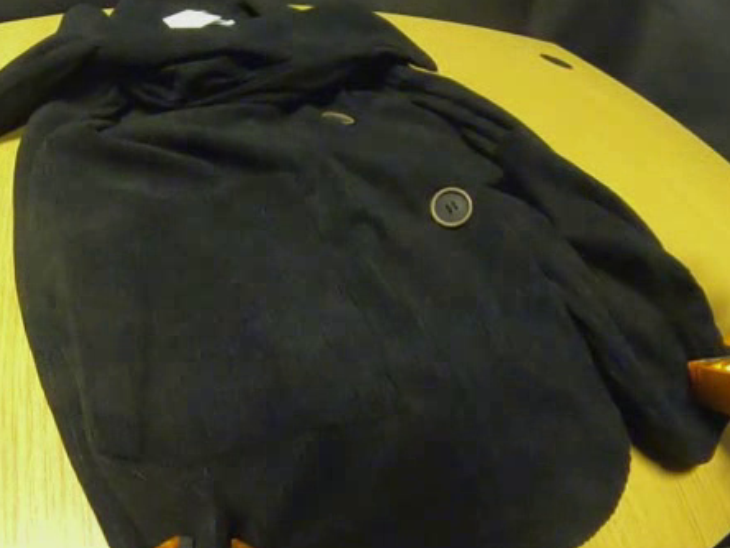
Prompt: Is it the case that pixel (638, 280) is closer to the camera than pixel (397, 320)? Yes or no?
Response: No

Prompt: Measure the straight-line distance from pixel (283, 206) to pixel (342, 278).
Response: 0.052 metres

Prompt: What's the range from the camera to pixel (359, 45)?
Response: 0.336 metres

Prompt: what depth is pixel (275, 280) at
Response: 0.186 metres

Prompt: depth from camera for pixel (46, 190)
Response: 0.195 metres

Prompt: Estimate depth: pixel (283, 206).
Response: 0.223 metres

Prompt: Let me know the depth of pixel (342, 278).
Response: 0.195 metres

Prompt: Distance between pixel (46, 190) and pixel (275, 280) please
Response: 0.114 metres

